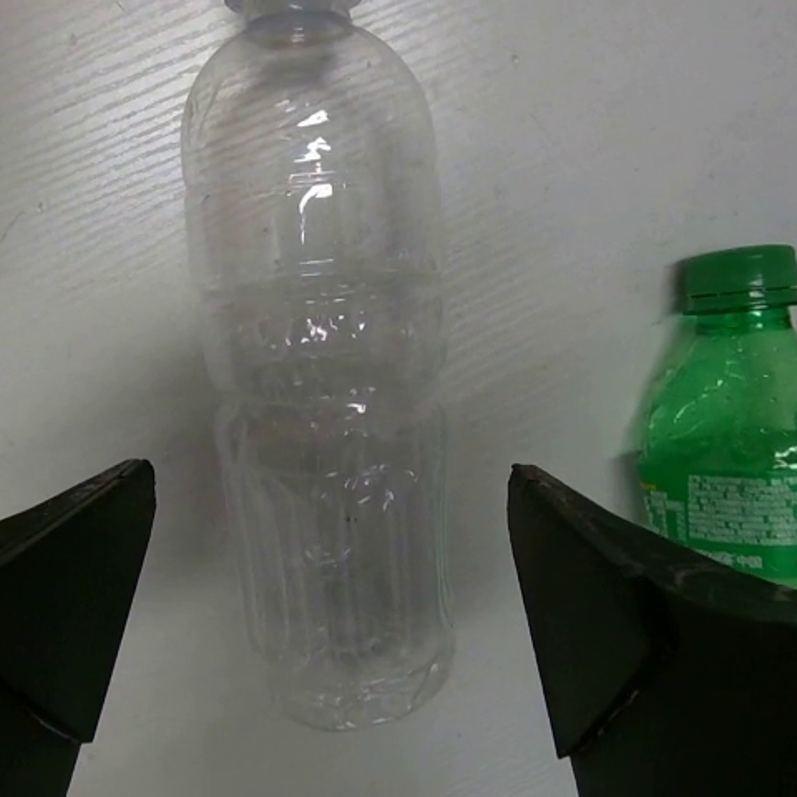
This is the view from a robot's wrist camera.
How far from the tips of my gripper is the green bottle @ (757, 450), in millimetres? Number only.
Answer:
124
